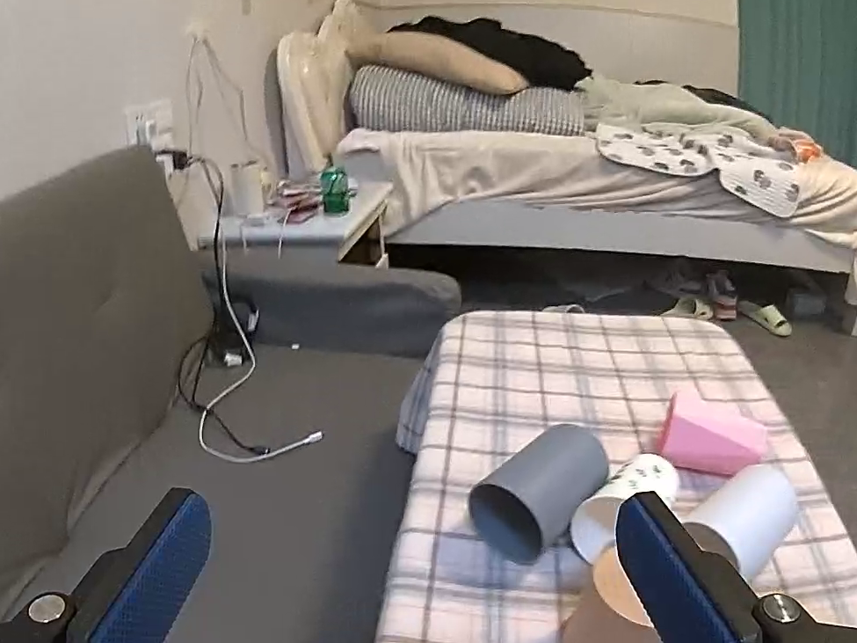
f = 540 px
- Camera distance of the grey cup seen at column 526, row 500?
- About 350mm.
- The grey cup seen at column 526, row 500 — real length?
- About 117mm.
